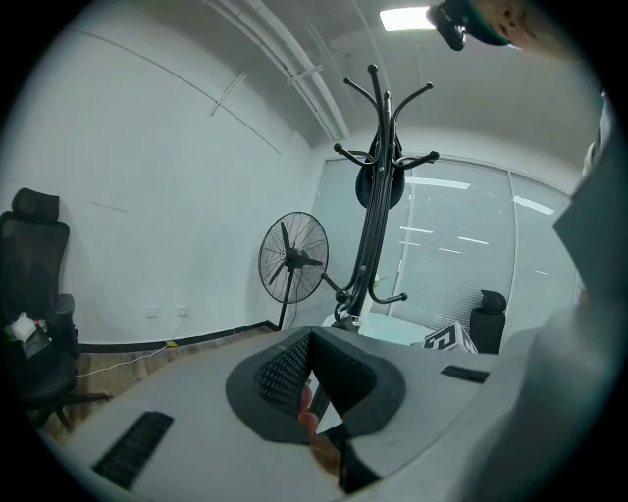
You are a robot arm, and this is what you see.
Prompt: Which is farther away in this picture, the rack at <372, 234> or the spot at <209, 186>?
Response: spot at <209, 186>

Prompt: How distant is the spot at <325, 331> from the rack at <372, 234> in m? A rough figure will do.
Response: 0.3

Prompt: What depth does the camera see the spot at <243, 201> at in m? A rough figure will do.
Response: 1.4

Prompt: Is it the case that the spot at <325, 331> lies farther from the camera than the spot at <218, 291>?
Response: No

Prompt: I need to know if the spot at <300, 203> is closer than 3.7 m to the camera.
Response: Yes

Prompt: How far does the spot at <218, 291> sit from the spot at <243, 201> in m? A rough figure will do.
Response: 0.9

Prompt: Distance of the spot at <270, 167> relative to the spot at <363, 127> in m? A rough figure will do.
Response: 1.4

